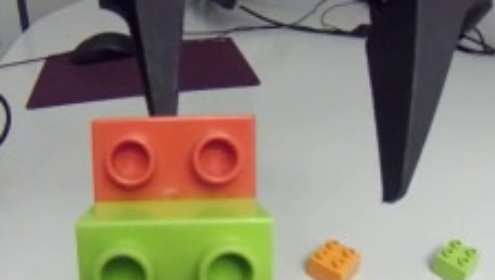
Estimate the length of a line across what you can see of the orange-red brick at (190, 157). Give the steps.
Physical size ≈ 3.2 cm
Endpoints: (91, 160), (253, 156)
Apparent size = √((253 − 91)² + (160 − 156)²) = 162 px
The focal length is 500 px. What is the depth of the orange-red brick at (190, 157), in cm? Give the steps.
Depth = focal length × physical size ÷ apparent size = 500 × 3.2 ÷ 162 = 9.9 cm
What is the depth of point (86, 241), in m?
0.09
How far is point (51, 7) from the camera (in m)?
2.70
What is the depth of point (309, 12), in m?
1.10
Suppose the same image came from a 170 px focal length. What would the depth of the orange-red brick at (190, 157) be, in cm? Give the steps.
Depth = focal length × physical size ÷ apparent size = 170 × 3.2 ÷ 162 = 3.4 cm
